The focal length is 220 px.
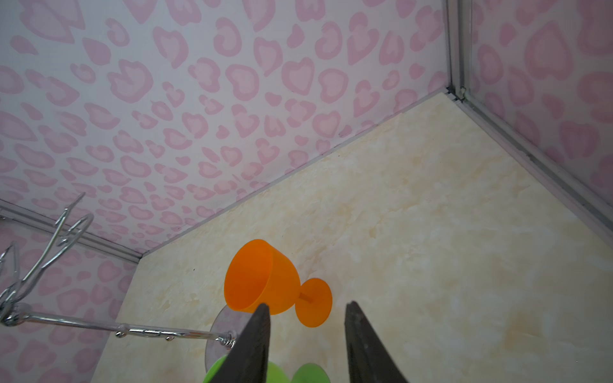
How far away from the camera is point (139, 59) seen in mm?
419

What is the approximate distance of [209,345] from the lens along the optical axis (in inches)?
16.78

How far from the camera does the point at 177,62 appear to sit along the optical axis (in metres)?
0.43

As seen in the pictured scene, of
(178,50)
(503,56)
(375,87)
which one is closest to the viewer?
(503,56)

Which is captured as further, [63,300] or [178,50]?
[63,300]

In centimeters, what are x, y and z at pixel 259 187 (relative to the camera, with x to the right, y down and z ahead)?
(-14.8, -1.1, 68.0)

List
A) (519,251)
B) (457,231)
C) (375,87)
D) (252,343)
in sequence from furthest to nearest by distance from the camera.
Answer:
1. (375,87)
2. (457,231)
3. (519,251)
4. (252,343)

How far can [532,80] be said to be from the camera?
1.094 ft

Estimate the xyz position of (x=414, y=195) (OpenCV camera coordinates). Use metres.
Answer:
(0.194, 0.008, 0.389)

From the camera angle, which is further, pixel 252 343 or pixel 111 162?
pixel 111 162

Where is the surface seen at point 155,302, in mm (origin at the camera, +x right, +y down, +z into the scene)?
(-442, 305, 627)

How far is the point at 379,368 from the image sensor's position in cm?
6.0

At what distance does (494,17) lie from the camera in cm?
34.8

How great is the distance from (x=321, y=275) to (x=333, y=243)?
6.1 cm

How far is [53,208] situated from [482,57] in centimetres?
117.3

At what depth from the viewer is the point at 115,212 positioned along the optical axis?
693mm

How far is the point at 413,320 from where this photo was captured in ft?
0.97

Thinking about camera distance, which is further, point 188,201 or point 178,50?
point 188,201

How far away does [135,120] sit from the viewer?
500 millimetres

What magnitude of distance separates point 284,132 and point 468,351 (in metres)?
0.50

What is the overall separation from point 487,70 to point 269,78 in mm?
429

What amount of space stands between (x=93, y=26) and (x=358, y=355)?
0.60 metres

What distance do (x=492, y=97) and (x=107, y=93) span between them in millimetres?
795
